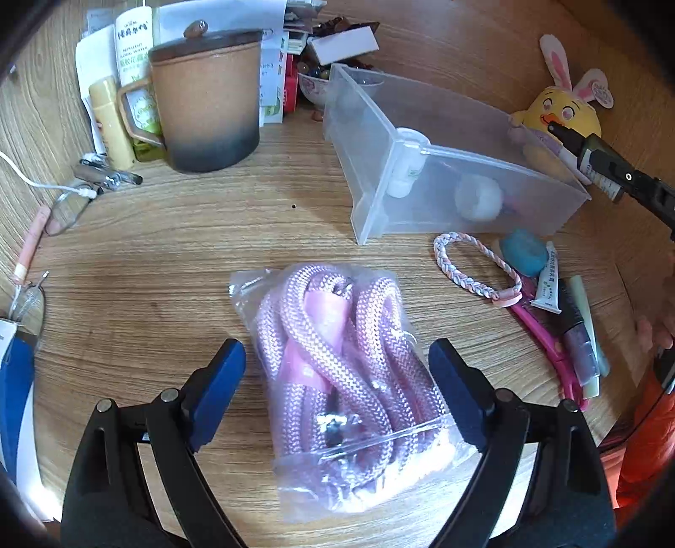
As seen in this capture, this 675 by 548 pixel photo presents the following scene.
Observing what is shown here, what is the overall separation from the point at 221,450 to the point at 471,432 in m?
0.10

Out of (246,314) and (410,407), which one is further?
(246,314)

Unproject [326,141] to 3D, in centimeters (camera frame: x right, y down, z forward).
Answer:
(-1.1, -13.1, 23.5)

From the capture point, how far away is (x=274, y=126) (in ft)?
0.79

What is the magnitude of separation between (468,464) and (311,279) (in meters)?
0.13

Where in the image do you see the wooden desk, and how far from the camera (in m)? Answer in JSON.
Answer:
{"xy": [168, 261], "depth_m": 0.139}

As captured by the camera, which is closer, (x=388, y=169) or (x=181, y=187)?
(x=388, y=169)

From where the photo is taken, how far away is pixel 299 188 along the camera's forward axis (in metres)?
0.19

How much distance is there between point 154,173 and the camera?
18.0 cm

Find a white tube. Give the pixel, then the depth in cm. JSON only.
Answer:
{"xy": [548, 282], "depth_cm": 14.5}

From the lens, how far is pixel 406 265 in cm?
16.5

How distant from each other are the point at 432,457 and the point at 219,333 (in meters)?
0.12

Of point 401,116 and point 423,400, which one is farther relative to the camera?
point 401,116

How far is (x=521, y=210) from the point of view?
0.17m

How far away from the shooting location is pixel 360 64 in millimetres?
239

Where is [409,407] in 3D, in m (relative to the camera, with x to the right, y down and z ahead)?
(0.029, 0.054, 0.092)

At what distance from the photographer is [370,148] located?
0.435 ft

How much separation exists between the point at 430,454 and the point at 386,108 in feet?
0.99

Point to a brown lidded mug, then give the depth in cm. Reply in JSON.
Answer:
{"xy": [207, 97], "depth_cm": 13.1}

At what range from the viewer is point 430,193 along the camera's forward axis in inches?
5.54

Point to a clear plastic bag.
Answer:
(337, 374)
